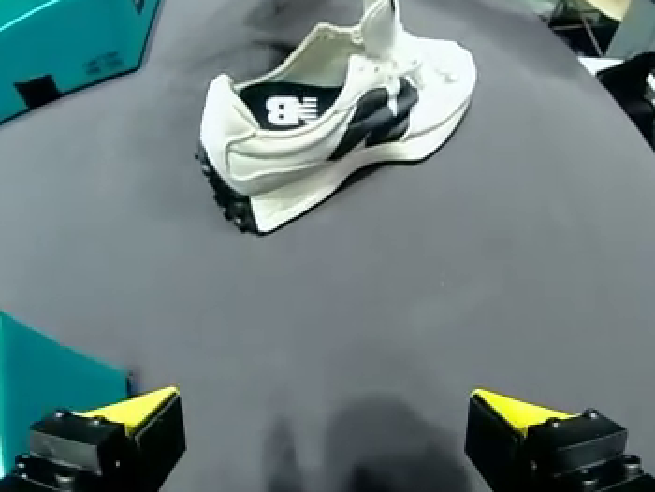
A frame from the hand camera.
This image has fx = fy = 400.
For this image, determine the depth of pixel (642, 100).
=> Depth: 73 centimetres.
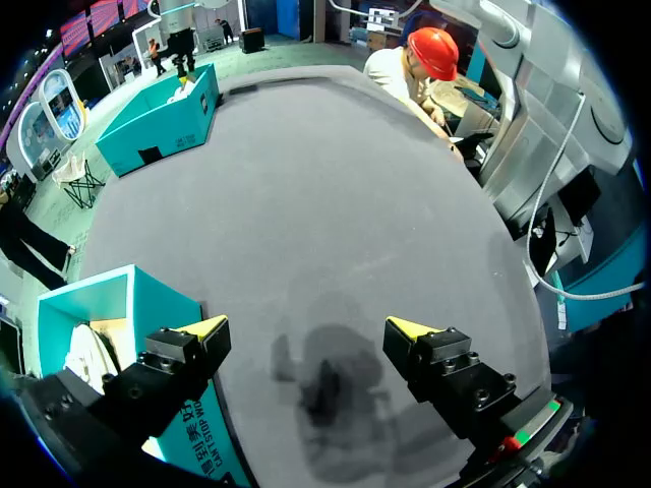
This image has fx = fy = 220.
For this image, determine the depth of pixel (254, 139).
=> Depth: 44 centimetres.
